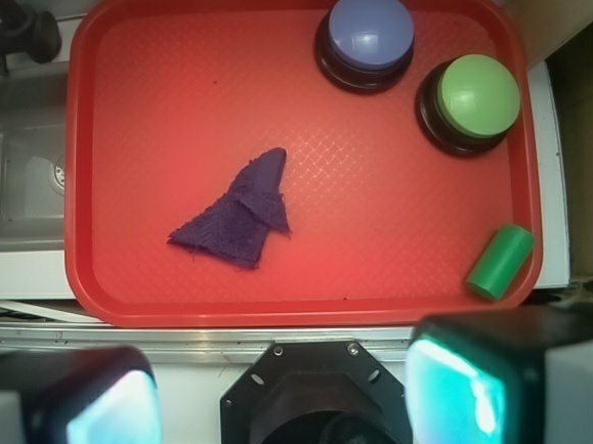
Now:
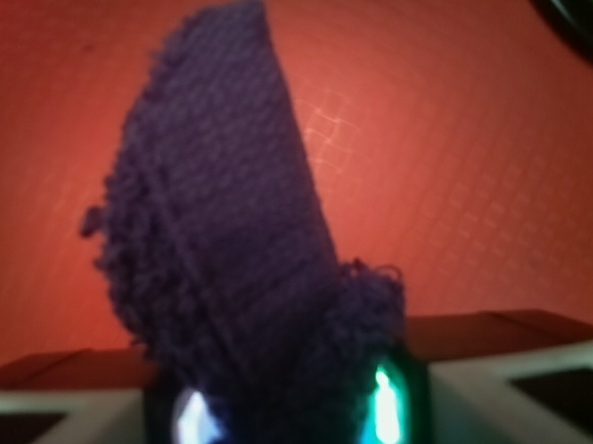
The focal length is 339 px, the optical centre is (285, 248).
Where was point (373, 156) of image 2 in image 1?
[316, 162]
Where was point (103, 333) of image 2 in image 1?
[182, 199]
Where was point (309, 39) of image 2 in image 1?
[305, 107]
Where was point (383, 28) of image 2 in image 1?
[338, 111]
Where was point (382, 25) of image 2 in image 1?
[338, 110]
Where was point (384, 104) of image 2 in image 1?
[327, 143]
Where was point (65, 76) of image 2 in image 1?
[200, 90]
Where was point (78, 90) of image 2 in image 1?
[204, 98]
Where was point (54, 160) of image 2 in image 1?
[185, 123]
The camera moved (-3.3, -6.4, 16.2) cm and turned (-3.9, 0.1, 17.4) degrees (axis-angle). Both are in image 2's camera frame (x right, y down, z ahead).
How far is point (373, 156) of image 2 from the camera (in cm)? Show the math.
Same point in image 1: (316, 162)
Lens distortion: small
Corrected for the turn = (316, 162) rotated by (3.9, -0.1, -17.4) degrees = (285, 132)
Shift in x = 285 − 373 = -88 px
Pixels from centre = 285 − 285 = 0 px
Depth = (focal length × move right − pixels from centre × move ahead) / shift = (339 × (-3.3) − 0 × 16.2) / (-88) = (-1118.7 − 0) / (-88) = -1118.7 / (-88) = 12.7 cm
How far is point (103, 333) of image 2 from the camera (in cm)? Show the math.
Same point in image 1: (182, 199)
Lens distortion: small
Corrected for the turn = (182, 199) rotated by (3.9, -0.1, -17.4) degrees = (167, 209)
Shift in y = 209 − 333 = -124 px
Pixels from centre = 209 − 248 = -39 px
Depth = (focal length × move down − pixels from centre × move ahead) / shift = (339 × (-6.4) − (-39) × 16.2) / (-124) = (-2169.6 − (-631.8)) / (-124) = -1537.8 / (-124) = 12.4 cm
